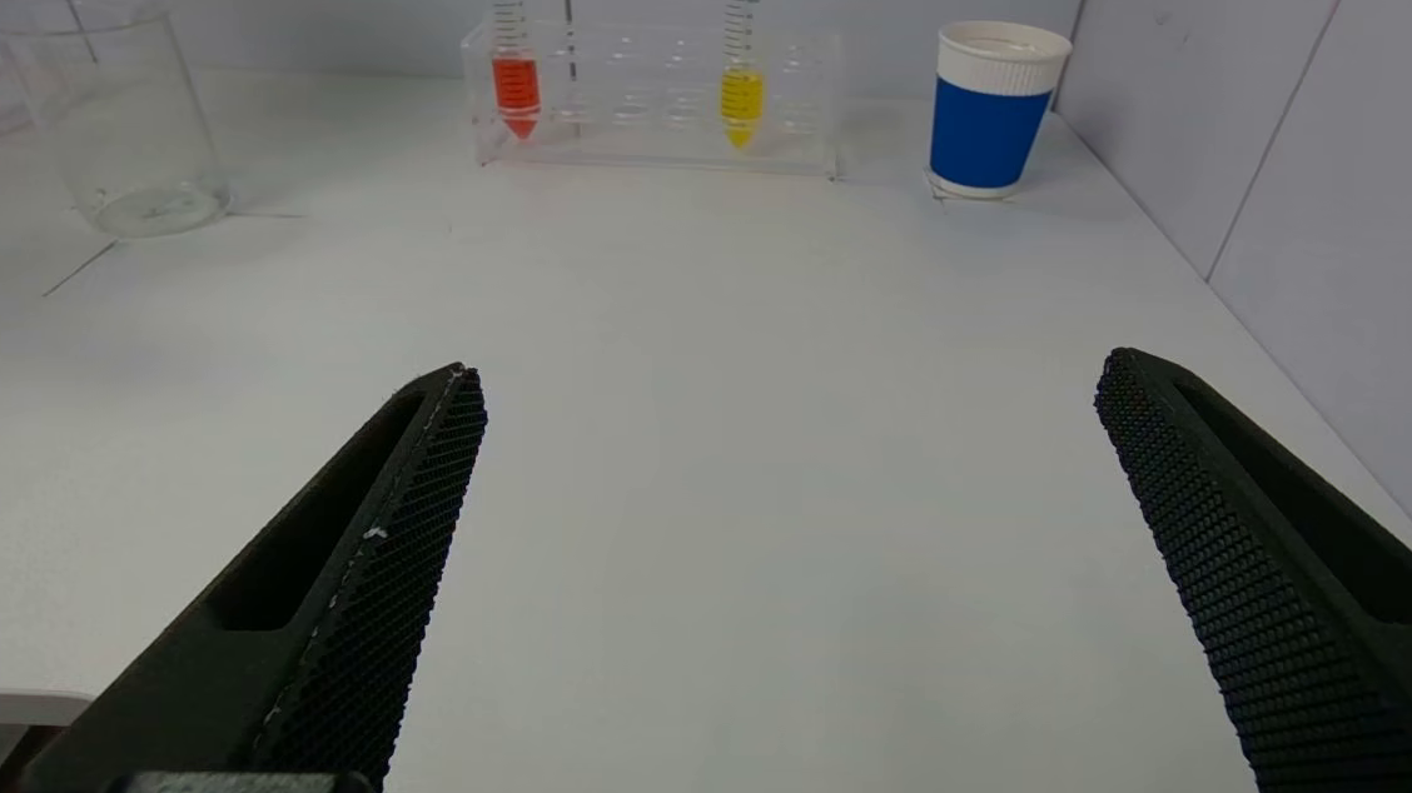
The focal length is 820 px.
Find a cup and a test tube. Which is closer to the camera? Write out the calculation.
Cup: at (1003, 59), depth: about 45.4 cm
Test tube: at (513, 3), depth: about 61.6 cm
Depths: 45.4 < 61.6
Answer: cup
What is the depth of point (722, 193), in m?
0.509
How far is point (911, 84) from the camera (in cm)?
66.9
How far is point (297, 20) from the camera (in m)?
0.648
